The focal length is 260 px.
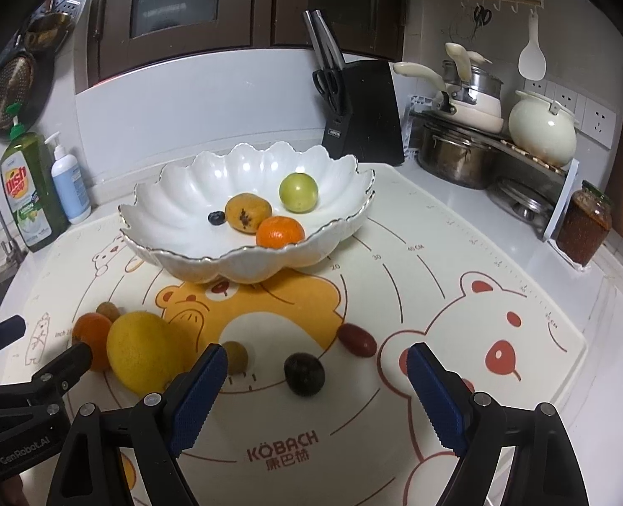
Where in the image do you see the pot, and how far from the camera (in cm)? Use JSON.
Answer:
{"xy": [456, 158], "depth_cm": 45.4}

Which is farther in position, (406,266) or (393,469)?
(406,266)

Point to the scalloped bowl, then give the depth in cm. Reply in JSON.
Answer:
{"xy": [179, 220], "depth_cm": 30.2}

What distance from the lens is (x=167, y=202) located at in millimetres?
303

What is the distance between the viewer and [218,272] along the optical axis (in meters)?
0.179

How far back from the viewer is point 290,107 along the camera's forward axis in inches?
18.95

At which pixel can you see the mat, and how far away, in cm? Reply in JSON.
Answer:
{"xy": [396, 447], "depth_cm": 12.1}

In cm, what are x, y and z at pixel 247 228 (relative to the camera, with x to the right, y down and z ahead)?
(-6.7, -2.7, 26.4)

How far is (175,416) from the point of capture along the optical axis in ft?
0.199

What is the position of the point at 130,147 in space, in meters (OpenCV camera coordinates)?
(-0.355, -0.217, 0.387)

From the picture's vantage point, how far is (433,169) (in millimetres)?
509

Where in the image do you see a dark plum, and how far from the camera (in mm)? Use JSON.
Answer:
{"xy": [303, 372], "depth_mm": 145}

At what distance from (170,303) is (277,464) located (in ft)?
0.550

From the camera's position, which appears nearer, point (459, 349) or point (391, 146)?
point (459, 349)

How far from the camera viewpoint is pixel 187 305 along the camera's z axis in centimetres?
21.1

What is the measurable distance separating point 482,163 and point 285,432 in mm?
578

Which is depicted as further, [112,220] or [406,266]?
[112,220]

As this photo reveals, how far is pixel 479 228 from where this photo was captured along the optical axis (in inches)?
13.50

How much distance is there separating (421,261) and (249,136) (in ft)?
1.363

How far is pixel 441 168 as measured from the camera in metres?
0.490

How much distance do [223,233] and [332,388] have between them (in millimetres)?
207
